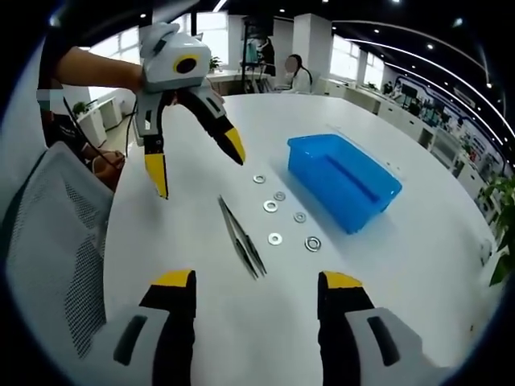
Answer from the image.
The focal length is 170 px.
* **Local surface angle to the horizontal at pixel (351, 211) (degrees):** 89
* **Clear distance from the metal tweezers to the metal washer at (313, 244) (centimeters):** 5
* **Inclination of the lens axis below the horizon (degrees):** 44
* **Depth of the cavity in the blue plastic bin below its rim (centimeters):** 5
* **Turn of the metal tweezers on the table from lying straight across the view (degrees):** 61
